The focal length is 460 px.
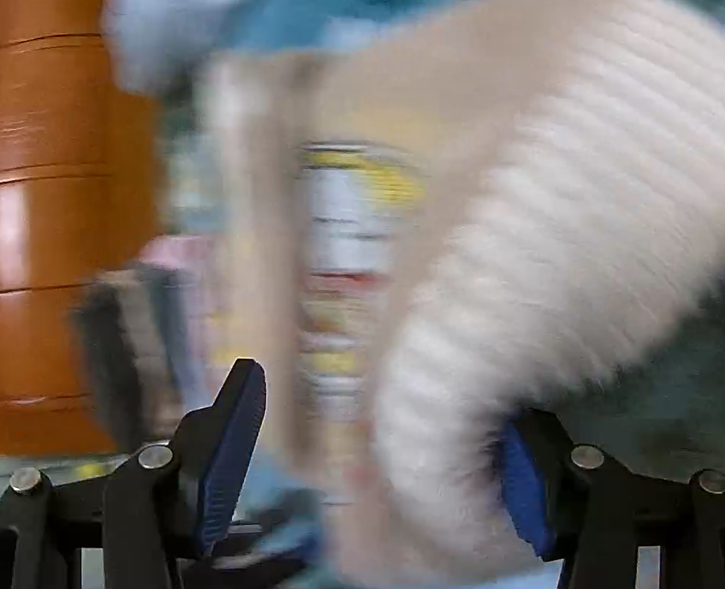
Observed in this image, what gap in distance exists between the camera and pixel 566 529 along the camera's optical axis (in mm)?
65

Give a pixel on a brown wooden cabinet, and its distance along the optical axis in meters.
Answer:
(39, 186), 0.873 meters

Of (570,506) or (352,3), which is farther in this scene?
(352,3)

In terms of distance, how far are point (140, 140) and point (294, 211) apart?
0.917m

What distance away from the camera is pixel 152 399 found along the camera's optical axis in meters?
0.584

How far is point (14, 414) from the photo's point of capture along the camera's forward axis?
0.867 meters

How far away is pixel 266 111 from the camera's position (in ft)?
0.959

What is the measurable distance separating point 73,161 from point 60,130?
3.47 inches

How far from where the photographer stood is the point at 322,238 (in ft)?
0.932

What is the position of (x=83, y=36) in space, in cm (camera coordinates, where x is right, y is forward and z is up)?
(-72.7, 87.5, 64.5)

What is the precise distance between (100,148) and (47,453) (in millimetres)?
780

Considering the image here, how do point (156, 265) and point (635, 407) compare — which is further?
point (156, 265)

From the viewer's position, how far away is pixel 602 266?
82 mm

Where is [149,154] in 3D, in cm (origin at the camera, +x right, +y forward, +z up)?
(-53.0, 100.9, 33.8)

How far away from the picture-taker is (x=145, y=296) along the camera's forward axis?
0.574 m

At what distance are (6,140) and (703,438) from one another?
1.282m

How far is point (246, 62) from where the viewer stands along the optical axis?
30.6 cm
